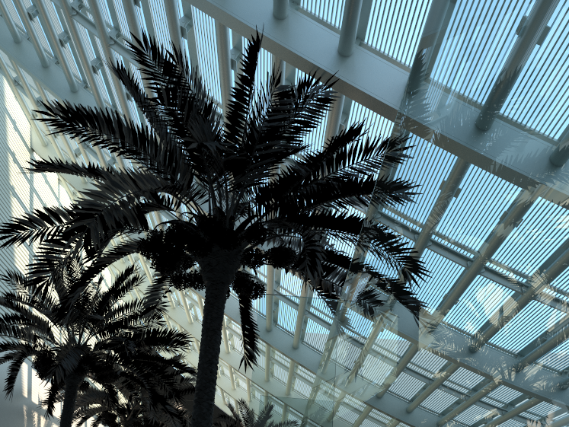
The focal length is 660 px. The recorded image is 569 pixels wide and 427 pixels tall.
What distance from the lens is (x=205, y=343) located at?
745 cm

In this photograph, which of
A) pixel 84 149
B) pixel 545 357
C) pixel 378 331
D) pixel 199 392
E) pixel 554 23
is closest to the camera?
pixel 545 357

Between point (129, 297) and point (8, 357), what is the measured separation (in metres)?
19.3

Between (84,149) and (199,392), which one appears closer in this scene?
(199,392)

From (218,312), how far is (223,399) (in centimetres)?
2922

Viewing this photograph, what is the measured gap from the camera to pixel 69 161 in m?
22.2

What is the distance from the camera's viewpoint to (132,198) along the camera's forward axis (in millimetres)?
6587

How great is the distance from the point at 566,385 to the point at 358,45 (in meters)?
8.40

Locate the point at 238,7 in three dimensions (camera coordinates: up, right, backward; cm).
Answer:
(249, -57, -902)

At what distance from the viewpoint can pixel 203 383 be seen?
7.21 m

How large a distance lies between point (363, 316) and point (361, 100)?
6.06 metres

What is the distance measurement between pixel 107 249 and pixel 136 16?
17.4 m

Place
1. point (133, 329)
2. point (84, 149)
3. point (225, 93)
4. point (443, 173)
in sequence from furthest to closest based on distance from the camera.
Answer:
point (84, 149), point (133, 329), point (225, 93), point (443, 173)

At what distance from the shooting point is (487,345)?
1132 mm

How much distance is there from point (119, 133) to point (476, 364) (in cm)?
636

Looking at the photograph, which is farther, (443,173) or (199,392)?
(199,392)

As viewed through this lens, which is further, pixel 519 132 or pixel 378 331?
pixel 378 331

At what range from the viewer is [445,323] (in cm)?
144

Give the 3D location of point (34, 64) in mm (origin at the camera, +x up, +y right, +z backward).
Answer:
(3318, -5718, -16203)

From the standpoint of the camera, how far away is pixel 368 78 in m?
8.58

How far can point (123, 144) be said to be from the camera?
286 inches

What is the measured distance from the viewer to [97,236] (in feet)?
20.5

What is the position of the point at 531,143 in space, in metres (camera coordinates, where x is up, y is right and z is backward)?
(0.10, 0.38, -1.07)
